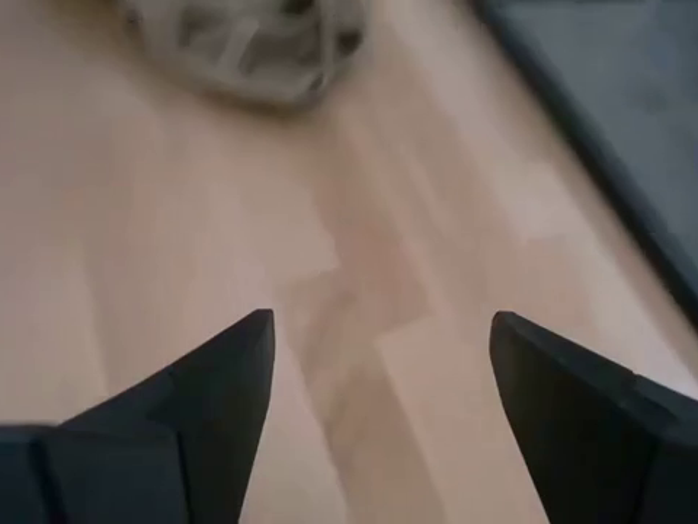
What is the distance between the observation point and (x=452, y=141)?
1.231 ft

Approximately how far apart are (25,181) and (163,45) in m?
0.133

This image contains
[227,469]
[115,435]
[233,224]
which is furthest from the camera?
[233,224]

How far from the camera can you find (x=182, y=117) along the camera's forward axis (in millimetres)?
316

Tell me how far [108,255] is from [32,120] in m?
0.107

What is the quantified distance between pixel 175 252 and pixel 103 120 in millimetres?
107

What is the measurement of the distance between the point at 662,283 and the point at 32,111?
456 mm

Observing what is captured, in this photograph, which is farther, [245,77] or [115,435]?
[245,77]

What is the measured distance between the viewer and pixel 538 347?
0.085m

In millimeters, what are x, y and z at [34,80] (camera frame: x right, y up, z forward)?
(-203, 117, 298)

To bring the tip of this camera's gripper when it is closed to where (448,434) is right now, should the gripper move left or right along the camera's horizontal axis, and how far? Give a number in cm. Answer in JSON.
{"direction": "right", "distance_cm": 4.7}

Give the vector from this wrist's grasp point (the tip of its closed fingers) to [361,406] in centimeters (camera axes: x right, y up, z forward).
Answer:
(-0.2, -6.1, 15.0)

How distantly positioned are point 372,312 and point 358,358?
31 millimetres

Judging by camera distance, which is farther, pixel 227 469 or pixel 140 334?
pixel 140 334

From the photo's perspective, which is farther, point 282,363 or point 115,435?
point 282,363

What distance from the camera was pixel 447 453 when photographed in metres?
0.260

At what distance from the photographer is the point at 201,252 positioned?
0.276m

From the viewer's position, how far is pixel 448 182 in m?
0.354

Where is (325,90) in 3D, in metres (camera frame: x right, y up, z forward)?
(-0.019, 0.132, 0.363)

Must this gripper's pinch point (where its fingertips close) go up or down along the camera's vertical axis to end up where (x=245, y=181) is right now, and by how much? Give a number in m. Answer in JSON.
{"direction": "up", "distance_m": 0.071}

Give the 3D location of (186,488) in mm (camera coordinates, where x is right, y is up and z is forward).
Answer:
(-21, -29, 60)

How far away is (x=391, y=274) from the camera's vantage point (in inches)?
11.97

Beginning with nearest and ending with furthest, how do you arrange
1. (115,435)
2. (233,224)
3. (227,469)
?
(115,435), (227,469), (233,224)

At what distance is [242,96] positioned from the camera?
0.334 meters

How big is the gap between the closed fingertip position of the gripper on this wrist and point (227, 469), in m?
0.047

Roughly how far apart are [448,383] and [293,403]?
0.093 metres

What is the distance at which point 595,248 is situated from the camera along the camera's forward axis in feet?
1.187
